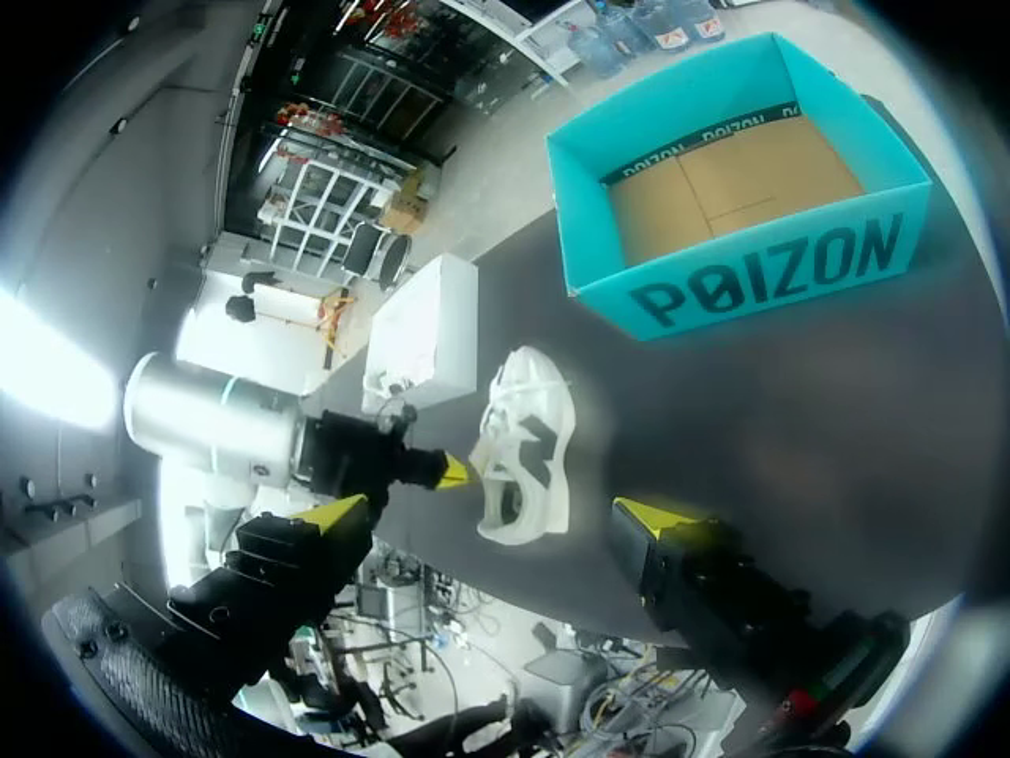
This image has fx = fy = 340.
(1) I'm curious how wide the shoe at [527, 425] is.
(1) 23.2 centimeters
(2) 12.3 centimeters
Solution: (2)
(2) Need the closer of the white shoebox and the shoe at [527, 425] to the camera.
(1) the shoe
(2) the white shoebox
Solution: (1)
